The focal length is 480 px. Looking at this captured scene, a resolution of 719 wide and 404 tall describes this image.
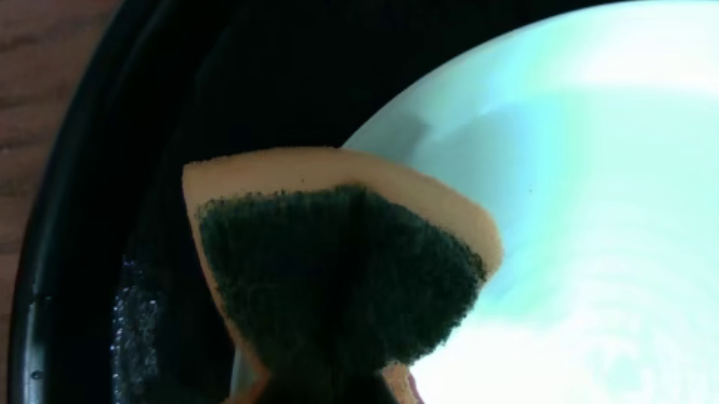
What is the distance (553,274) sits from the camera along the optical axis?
0.405 ft

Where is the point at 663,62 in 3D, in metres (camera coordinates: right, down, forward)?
(0.072, -0.033, 0.118)

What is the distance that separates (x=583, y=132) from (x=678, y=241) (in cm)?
3.8

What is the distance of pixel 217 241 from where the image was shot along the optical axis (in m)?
0.08

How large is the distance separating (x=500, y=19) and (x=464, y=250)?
0.222 ft

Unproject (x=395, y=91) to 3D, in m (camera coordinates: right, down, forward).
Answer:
(0.009, -0.027, 0.120)

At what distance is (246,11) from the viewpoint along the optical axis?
113 millimetres

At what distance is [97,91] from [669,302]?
148 millimetres

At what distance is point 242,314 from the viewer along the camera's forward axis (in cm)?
7.7

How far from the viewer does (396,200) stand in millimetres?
80

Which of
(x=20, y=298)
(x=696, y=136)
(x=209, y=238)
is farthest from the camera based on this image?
(x=696, y=136)

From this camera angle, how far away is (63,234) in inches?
4.05

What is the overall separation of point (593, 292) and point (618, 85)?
0.05 meters

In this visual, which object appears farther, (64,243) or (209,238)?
(64,243)

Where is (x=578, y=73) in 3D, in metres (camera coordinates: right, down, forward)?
(0.052, -0.030, 0.117)

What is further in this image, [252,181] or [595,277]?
[595,277]

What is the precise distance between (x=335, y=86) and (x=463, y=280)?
59mm

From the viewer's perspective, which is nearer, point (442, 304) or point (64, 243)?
point (442, 304)

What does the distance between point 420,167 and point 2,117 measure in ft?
0.34

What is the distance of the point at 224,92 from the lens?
114 millimetres

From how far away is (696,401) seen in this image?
131mm

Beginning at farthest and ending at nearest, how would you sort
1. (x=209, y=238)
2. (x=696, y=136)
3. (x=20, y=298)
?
(x=696, y=136) > (x=20, y=298) > (x=209, y=238)

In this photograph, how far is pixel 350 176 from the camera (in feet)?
0.27
